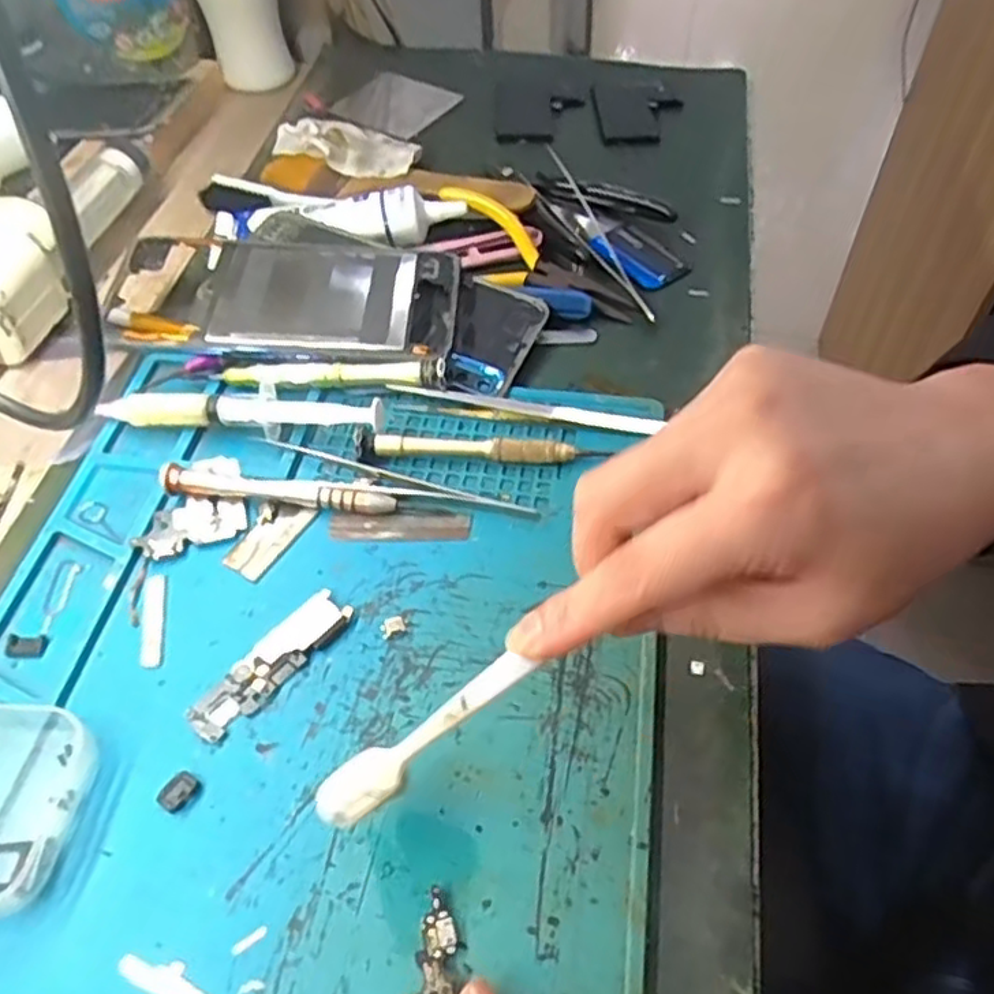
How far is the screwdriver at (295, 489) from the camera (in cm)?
32.2
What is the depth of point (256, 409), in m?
0.34
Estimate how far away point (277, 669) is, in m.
0.28
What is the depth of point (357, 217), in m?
0.41
